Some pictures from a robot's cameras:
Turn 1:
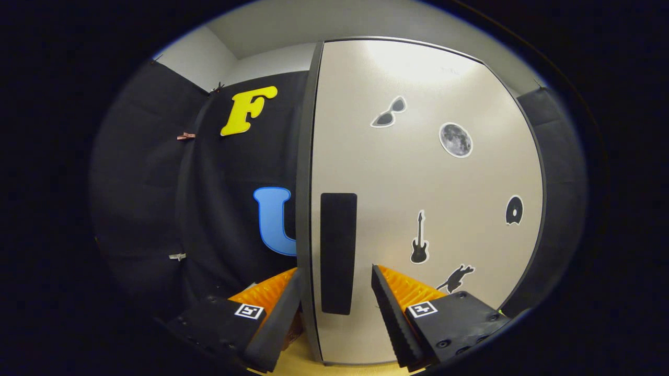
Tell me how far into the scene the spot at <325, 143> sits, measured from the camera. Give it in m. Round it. Roughly 0.17 m
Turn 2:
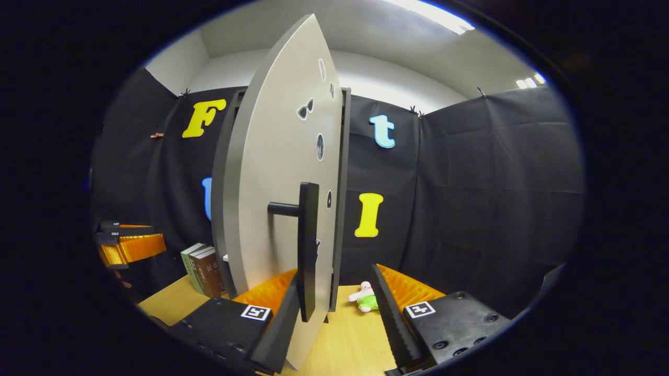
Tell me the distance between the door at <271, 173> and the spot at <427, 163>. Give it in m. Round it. Roughly 1.10 m
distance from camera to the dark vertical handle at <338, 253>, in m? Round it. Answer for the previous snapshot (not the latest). Roughly 0.15 m
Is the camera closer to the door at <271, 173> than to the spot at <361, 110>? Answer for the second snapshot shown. Yes
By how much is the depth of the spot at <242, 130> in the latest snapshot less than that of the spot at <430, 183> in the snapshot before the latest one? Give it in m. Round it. 0.05 m
